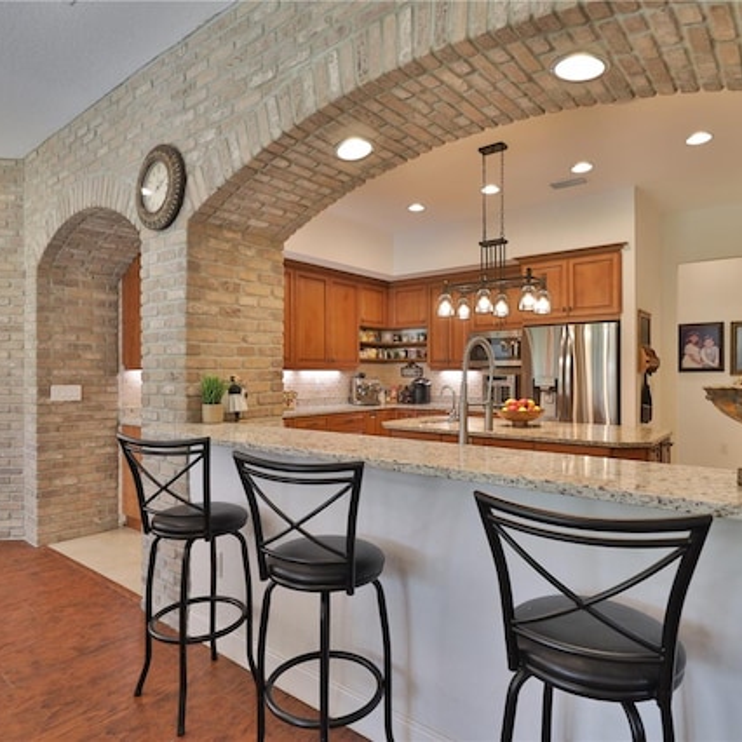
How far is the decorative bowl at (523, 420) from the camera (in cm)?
423.8
